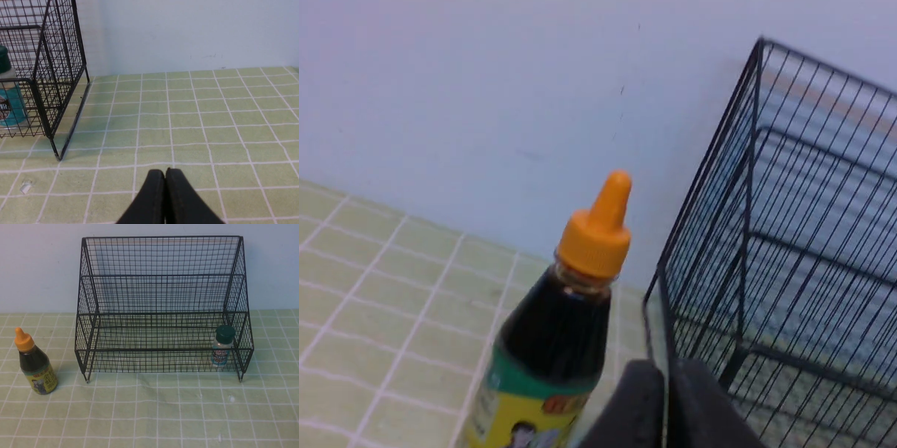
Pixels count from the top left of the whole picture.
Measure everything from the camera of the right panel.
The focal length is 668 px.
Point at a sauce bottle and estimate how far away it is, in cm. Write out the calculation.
Position in the image: (548, 352)
Edges: (505, 320), (604, 357)
Size in pixels = √((604 − 505)² + (357 − 320)²) = 106 px
Actual size ≈ 5.0 cm
Distance from the camera = focal length × actual size ÷ size in pixels = 668 × 5.0 ÷ 106 = 31.5 cm
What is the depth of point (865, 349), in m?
0.657
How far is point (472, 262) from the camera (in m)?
0.538
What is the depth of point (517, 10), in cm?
49.9
